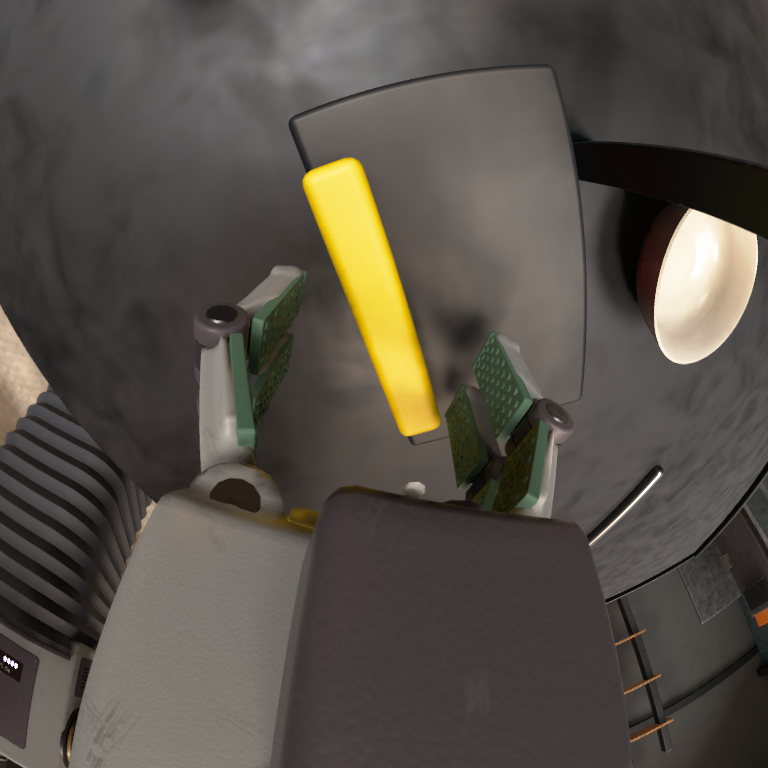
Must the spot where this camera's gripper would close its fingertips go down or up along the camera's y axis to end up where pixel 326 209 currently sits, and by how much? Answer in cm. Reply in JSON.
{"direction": "up", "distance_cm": 5.2}

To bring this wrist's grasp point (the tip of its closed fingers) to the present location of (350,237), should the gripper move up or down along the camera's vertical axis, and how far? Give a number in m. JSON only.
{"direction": "up", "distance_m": 0.044}

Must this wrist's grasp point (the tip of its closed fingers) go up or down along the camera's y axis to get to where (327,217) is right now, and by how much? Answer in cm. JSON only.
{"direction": "up", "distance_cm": 5.0}

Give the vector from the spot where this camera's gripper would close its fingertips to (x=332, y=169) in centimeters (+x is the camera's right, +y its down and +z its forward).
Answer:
(-1.7, -6.4, -4.0)

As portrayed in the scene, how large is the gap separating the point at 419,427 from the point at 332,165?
12.2cm

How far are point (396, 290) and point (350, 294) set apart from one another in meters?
0.02

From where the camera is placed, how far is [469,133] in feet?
0.33

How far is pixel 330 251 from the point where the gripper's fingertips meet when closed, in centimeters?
4.9

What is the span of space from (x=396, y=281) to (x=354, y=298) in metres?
0.02

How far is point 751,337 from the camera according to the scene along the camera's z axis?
0.23 metres

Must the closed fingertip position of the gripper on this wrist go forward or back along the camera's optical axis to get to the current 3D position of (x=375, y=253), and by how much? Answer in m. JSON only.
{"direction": "back", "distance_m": 0.022}

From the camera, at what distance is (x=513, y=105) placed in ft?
0.30

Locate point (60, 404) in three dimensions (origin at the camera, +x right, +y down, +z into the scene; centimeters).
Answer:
(-67.4, 4.3, 47.7)

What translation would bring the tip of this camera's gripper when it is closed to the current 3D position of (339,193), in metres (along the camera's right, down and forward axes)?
(-0.014, -0.056, -0.035)

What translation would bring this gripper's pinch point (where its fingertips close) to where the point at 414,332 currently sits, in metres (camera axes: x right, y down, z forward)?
(0.013, -0.014, 0.001)

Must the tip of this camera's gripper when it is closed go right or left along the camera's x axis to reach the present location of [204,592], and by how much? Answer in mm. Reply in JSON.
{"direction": "left", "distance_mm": 22}

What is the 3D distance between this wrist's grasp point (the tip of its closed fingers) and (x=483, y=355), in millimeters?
43

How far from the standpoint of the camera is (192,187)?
0.15 metres

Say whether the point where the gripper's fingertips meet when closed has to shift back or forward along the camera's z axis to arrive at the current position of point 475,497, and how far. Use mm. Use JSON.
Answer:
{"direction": "back", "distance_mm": 22}

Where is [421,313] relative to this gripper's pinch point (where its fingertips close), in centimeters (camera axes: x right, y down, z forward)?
(1.7, -2.4, 1.0)
